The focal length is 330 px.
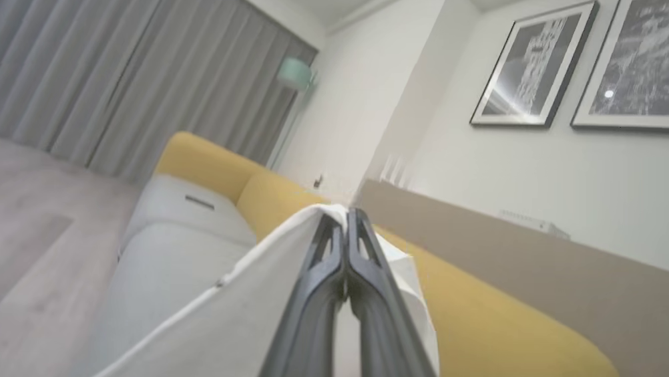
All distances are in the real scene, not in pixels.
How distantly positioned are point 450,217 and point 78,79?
3223 mm

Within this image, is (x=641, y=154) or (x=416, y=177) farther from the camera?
(x=416, y=177)

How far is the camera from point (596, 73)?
1.234 m

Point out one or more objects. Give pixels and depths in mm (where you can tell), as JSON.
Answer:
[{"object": "garment", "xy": [235, 329]}, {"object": "grey seat cushion", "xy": [167, 269], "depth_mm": 856}]

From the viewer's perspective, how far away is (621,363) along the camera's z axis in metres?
0.669

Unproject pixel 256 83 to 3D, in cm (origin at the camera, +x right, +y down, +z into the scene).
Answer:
(-81.7, -109.9, 341.5)

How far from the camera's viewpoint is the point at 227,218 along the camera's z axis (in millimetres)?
1696

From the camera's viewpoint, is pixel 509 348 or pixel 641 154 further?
pixel 641 154

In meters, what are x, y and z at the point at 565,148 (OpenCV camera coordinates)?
(0.903, -0.159, 1.239)

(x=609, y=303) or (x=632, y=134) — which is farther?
(x=632, y=134)

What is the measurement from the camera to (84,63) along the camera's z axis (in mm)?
2754

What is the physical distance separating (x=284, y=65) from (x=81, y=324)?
254.3cm

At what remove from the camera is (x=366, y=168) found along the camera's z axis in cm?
183.6

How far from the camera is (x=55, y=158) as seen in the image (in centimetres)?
268.9

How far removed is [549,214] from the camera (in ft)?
3.902

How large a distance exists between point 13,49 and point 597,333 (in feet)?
12.983

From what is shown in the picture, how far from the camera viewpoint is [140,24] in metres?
2.892

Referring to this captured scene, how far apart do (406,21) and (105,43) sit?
2.566 meters
